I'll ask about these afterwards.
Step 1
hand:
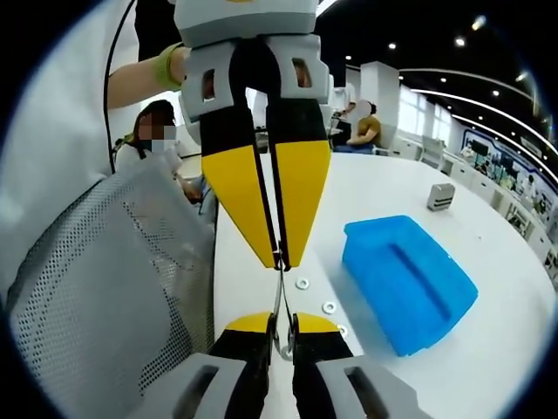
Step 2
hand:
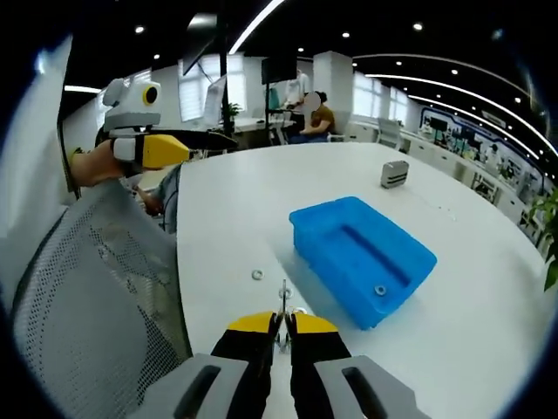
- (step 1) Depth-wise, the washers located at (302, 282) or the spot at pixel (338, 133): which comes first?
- The washers located at (302, 282).
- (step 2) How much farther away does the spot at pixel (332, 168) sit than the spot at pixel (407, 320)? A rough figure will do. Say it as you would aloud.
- Thirty-nine centimetres.
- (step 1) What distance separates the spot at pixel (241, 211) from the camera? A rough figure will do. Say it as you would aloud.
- Six centimetres.
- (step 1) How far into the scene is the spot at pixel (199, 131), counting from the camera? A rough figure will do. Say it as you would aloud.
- Seven centimetres.
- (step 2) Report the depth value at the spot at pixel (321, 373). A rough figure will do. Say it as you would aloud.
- Five centimetres.
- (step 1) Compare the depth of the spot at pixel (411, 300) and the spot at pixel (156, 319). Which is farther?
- The spot at pixel (411, 300).
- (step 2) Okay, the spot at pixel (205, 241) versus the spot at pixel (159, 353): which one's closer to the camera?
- The spot at pixel (159, 353).
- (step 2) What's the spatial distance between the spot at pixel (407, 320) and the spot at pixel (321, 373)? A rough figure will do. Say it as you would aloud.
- Eighteen centimetres.
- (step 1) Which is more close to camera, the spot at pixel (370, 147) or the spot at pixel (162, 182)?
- The spot at pixel (162, 182).
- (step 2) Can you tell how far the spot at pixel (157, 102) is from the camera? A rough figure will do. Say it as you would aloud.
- Sixteen centimetres.
